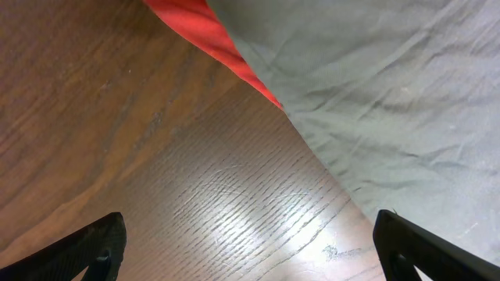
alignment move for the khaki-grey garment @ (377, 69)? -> The move is 9.9 cm right and 4.0 cm up.
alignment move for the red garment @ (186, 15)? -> The move is 4.5 cm left and 7.7 cm up.
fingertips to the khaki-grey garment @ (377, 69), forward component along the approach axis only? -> The khaki-grey garment @ (377, 69) is 12.7 cm ahead.
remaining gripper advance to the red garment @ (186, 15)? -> Something like 13.1 cm.
